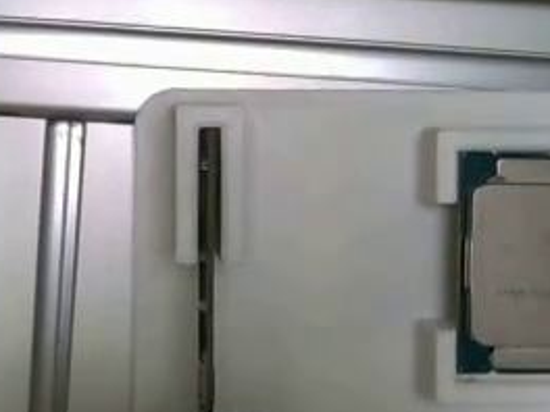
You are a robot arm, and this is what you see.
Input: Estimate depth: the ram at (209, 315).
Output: The depth is 7 inches.
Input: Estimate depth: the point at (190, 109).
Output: It's 7 inches away.
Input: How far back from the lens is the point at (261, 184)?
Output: Maybe 8 inches.
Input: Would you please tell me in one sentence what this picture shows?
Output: A white plate with raised holders carries a thin, dark, upright strip on the left and a metal-topped processor chip on the right, with silver metal rails behind.
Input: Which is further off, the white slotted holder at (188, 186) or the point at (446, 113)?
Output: The farther one is the point at (446, 113).
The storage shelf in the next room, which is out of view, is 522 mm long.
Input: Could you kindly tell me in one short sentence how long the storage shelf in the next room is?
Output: The storage shelf is 522 mm long.
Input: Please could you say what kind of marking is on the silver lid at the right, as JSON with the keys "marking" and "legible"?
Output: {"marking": "faint lettering", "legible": false}
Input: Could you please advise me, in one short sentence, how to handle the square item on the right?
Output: Please hold it gently by its edges and avoid touching its underside.
